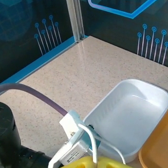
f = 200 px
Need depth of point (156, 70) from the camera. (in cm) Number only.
71.2

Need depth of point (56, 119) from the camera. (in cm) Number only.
61.5

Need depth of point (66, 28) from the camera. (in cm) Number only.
93.0

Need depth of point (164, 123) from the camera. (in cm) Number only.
51.7

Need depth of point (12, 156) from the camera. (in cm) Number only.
24.3

